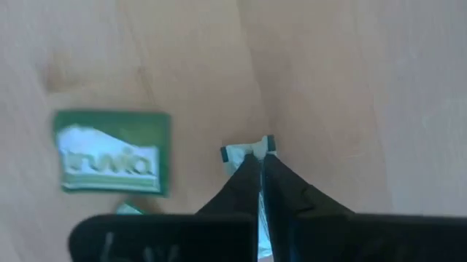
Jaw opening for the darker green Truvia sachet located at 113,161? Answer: A grasp on the darker green Truvia sachet located at 113,161 requires a jaw opening of about 53 mm.
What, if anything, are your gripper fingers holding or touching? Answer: They appear to be at a small pale packet with dark green ends.
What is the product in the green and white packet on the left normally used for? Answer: Sweetening drinks or food
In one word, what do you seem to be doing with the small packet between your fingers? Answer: Grasping
